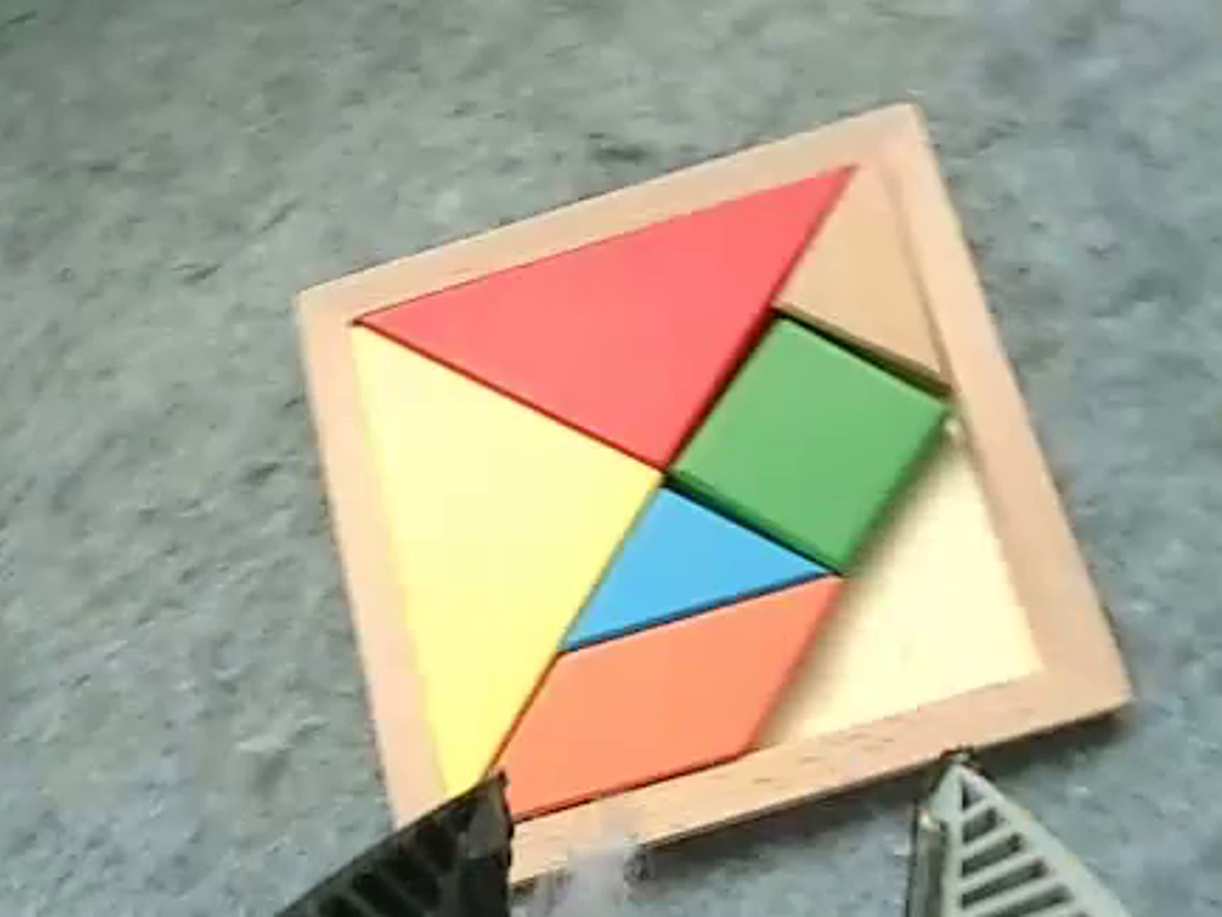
What gripper opening do I need for the green square (millimetres)? No need to be exact.
Width-wise, the green square comes in at 35mm.
Say the depth of the green square. Use millimetres. No need to be exact.
From the lens, the green square is about 220mm away.
